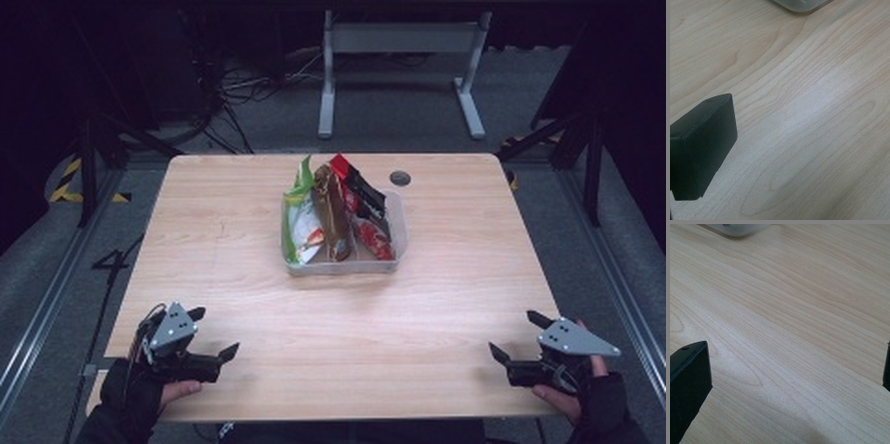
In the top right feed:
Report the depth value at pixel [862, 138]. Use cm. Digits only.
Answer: 13.9
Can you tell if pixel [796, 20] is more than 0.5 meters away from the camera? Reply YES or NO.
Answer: NO
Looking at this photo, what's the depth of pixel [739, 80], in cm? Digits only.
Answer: 18.8
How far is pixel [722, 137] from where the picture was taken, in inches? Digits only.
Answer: 3.5
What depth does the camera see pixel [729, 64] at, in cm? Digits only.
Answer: 20.0
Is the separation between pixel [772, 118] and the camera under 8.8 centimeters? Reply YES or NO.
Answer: NO
